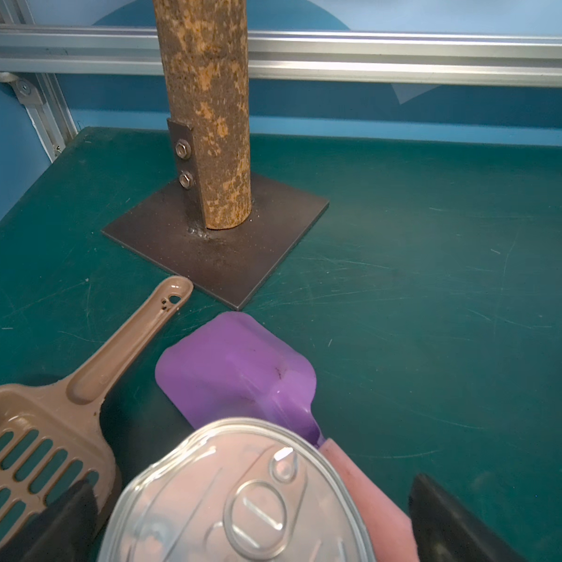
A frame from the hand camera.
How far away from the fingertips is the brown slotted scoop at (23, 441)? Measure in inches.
5.2in

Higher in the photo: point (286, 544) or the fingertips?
the fingertips

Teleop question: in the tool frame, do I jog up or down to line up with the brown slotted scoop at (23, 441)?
down

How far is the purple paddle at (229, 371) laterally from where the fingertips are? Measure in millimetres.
11mm to the left

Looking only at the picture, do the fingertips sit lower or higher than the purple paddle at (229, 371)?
lower

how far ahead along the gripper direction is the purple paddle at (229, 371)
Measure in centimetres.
6.8cm

